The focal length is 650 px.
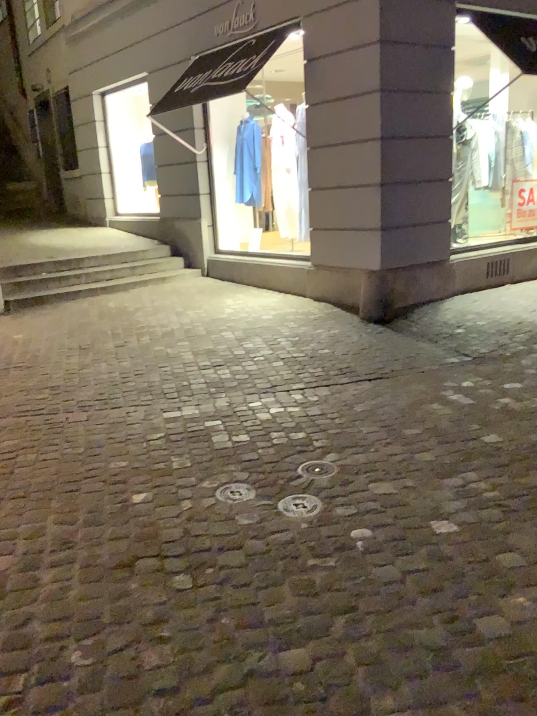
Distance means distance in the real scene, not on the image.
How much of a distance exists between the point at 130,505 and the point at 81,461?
611 millimetres

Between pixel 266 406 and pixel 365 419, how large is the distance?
2.09 ft

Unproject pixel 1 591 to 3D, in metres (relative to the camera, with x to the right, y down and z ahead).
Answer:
(-0.91, 0.80, 2.22)

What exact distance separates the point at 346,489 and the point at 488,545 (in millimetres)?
658

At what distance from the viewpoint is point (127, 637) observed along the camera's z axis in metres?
1.96

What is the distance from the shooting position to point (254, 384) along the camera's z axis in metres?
4.49

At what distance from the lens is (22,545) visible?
250 cm

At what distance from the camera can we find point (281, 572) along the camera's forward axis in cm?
226

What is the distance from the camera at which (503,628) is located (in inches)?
76.6

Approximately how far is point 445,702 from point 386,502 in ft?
3.53

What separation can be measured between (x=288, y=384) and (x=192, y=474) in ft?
4.99

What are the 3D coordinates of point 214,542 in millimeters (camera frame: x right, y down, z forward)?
(-205, 695, 2464)

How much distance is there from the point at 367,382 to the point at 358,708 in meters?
2.87

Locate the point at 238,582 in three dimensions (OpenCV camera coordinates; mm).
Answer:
(-101, 759, 2212)

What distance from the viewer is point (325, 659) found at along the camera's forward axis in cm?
185

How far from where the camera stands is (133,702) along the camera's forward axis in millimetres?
1713

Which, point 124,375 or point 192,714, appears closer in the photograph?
point 192,714

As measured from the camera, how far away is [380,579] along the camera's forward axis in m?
2.20

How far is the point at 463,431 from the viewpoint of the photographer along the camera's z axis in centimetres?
344
